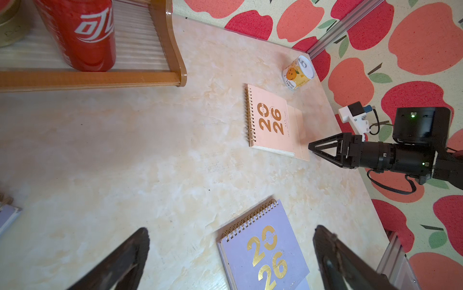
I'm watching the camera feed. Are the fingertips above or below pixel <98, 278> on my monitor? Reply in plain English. In the photo, the fingertips are above pixel <98, 278>.
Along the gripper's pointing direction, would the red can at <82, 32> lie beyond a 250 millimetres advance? No
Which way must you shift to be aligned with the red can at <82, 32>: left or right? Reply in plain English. Horizontally, the red can at <82, 32> is offset from the gripper to the left.
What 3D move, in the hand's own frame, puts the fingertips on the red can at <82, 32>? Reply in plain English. In the gripper's frame, the offset from the fingertips to the red can at <82, 32> is 154 millimetres left, 107 millimetres up and 138 millimetres forward.
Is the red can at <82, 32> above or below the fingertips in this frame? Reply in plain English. The red can at <82, 32> appears above the fingertips in the frame.
